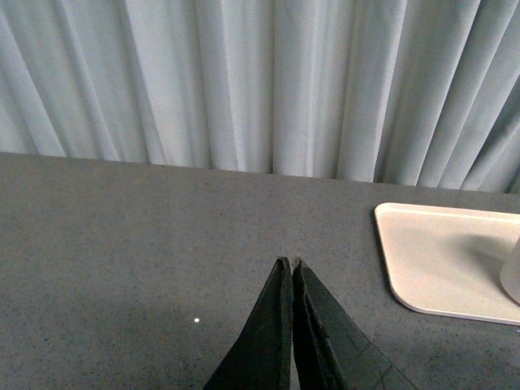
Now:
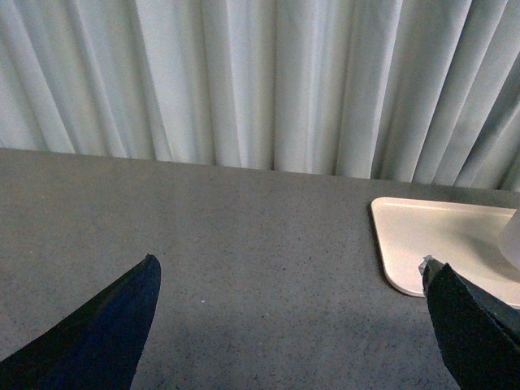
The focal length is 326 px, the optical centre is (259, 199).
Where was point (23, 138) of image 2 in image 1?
[11, 141]
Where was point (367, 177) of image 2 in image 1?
[370, 181]
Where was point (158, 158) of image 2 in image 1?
[152, 162]
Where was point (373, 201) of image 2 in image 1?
[377, 207]
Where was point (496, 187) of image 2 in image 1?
[504, 190]
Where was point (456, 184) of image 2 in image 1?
[462, 188]
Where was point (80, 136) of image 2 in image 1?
[71, 138]
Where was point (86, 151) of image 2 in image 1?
[77, 154]
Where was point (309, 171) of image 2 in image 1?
[310, 174]
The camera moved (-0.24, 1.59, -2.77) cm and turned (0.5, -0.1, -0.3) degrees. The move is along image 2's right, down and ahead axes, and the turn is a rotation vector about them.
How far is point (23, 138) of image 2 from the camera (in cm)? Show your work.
Match in image 1: (11, 141)
Lens distortion: small
Corrected for the turn = (11, 141) rotated by (-0.5, 0.1, 0.3) degrees = (13, 143)
Disparity in x = 13 - 23 = -10 px
Pixels from centre = 13 - 259 = -246 px
Depth = (focal length * move right - pixels from centre * move ahead) / disparity = (326 * (-0.24) - (-246) * (-2.77)) / (-10) = (-78.24 - 681.42) / (-10) = -759.66 / (-10) = 76.0 cm
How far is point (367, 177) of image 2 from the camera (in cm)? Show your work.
Match in image 1: (370, 181)
Lens distortion: small
Corrected for the turn = (370, 181) rotated by (-0.5, 0.1, 0.3) degrees = (371, 184)
Disparity in y = 184 - 177 = 7 px, too small to triangulate
Depth by eye ~ 68.7 cm
